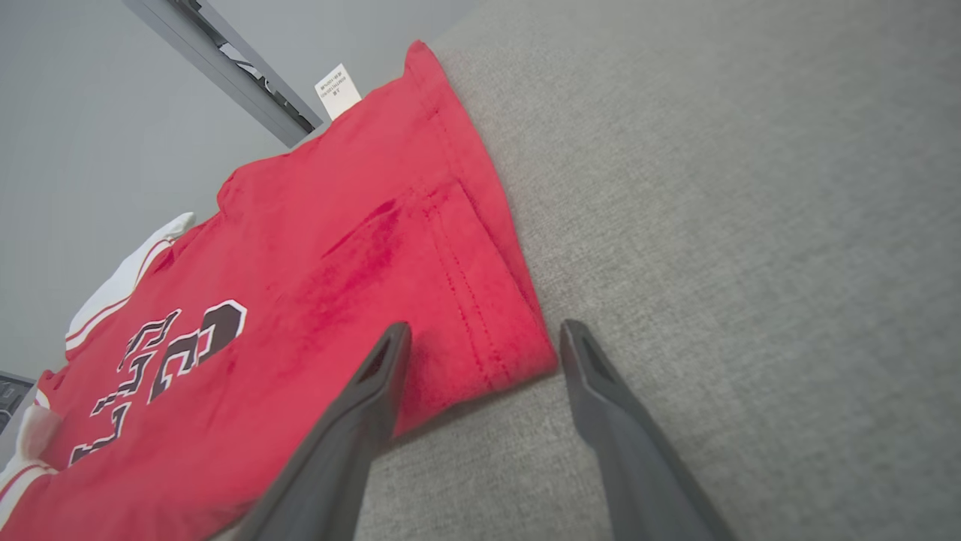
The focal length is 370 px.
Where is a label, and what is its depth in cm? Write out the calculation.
Position in the image: (335, 89)
Edge pixels: (327, 75), (347, 108)
Span in the image = √((347 − 327)² + (108 − 75)²) = 39 px
Actual span ≈ 2.6 cm
Depth = focal length × actual span ÷ span in the image = 370 × 2.6 ÷ 39 = 24.7 cm
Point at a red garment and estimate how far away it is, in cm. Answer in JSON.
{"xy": [358, 239], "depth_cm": 14.3}
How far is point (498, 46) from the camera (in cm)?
19.3
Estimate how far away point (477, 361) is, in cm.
10.2
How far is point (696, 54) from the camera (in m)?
0.123
